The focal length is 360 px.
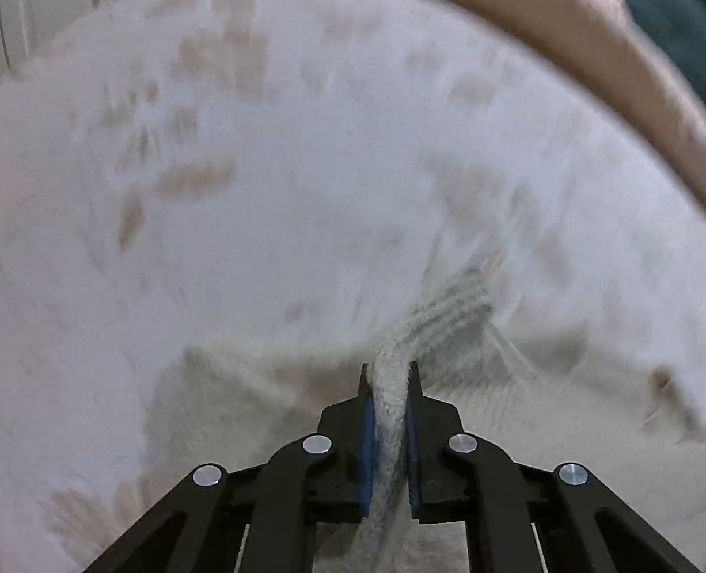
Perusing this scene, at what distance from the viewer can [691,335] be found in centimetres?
30.3

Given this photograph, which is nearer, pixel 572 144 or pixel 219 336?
pixel 219 336

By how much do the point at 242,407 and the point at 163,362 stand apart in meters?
0.04

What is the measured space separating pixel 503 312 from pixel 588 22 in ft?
2.10

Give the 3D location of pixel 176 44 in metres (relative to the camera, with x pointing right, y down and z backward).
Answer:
(-0.164, -0.213, -0.234)

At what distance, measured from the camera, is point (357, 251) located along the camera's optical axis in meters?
0.20

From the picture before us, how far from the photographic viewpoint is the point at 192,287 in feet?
0.55

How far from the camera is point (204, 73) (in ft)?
0.75

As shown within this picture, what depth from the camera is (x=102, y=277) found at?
0.15m

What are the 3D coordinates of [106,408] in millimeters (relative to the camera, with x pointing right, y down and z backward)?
(-116, 55, -129)

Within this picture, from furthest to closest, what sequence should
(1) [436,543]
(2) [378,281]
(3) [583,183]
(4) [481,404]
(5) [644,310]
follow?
(3) [583,183]
(5) [644,310]
(2) [378,281]
(4) [481,404]
(1) [436,543]

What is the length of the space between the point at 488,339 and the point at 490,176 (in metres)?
0.16

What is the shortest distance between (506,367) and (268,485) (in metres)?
0.17

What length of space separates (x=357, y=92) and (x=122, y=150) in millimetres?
192

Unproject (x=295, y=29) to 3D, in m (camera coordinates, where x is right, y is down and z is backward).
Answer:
(-0.067, -0.260, -0.290)

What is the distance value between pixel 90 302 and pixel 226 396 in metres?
0.09

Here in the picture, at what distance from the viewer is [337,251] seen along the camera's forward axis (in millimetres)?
201

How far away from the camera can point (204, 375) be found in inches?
5.96

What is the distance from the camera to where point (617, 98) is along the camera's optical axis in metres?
0.51

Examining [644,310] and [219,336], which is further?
[644,310]

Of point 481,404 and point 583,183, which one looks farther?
point 583,183

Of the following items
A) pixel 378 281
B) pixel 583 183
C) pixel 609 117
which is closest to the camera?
pixel 378 281

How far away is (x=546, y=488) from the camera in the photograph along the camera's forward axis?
0.207ft
